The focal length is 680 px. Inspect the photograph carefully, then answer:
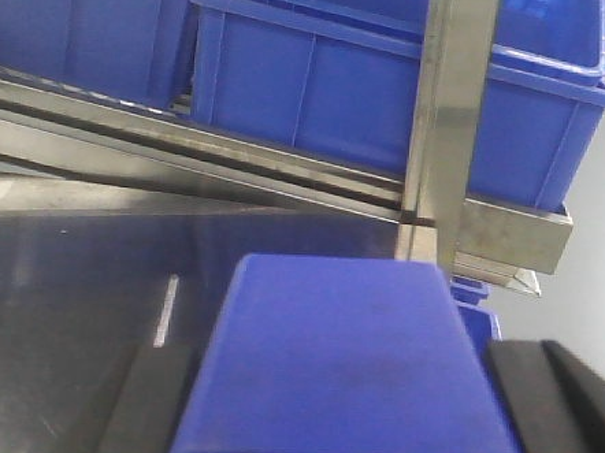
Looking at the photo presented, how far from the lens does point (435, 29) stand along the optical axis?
636mm

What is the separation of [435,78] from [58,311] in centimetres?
40.1

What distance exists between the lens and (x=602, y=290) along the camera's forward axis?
2.306 meters

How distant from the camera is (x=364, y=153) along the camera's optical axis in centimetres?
78.1

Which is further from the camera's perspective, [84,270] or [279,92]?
[279,92]

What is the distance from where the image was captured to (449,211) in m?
0.715

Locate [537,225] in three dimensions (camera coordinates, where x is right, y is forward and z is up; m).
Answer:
(0.264, 0.751, 0.002)

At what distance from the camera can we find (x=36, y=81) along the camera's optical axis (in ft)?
2.660

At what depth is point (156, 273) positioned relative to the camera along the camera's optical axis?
0.602m

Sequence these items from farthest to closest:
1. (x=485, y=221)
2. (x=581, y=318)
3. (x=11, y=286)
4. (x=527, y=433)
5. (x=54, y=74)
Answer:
(x=581, y=318) > (x=54, y=74) > (x=485, y=221) > (x=11, y=286) > (x=527, y=433)

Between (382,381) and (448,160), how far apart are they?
0.622 meters

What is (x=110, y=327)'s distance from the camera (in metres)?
0.524

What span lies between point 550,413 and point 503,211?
0.690 m

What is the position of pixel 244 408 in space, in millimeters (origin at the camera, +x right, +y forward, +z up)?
(-7, 84, -22)

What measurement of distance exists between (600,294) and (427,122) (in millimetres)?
1862

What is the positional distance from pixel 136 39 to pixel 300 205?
0.920ft

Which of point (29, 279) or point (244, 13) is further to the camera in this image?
point (244, 13)

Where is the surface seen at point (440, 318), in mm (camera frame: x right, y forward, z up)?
(21, 102, -14)

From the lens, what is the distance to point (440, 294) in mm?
109

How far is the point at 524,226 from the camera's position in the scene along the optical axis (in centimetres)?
75.4

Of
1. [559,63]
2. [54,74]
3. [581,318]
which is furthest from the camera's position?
[581,318]

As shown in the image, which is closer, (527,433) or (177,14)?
(527,433)

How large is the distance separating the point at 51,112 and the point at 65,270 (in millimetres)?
277
